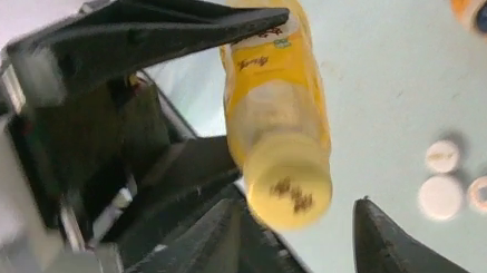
Operator: If the image is covered over from the bottom upward, is the yellow bottle located at x=274, y=101 hidden before the yellow cap located at x=288, y=179?
Robot: no
Operator: With y growing downward, would a filter keeping objects whose y is greater than the y of the yellow bottle located at x=274, y=101 keep the yellow cap located at x=288, y=179?
Robot: yes
